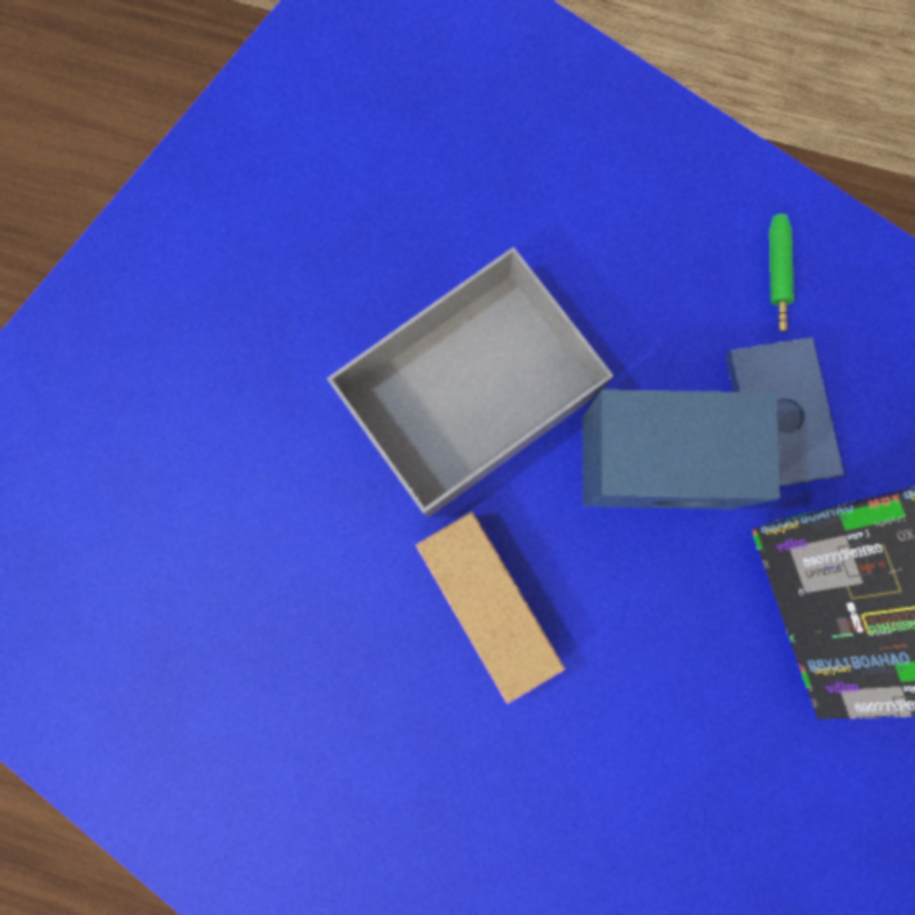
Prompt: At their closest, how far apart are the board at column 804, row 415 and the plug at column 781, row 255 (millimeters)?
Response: 6

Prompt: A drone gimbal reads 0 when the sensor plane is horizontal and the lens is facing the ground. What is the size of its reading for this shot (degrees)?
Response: 8

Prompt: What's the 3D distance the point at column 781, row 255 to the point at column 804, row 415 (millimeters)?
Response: 76

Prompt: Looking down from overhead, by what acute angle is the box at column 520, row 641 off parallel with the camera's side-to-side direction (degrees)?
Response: 60

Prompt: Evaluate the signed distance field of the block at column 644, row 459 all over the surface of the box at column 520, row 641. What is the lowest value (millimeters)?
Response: 46

